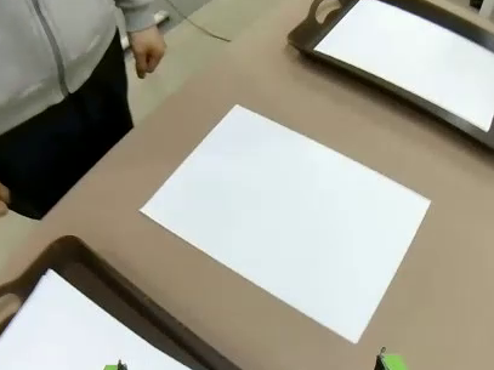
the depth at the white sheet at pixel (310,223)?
515mm
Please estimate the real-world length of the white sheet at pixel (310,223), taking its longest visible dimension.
293mm
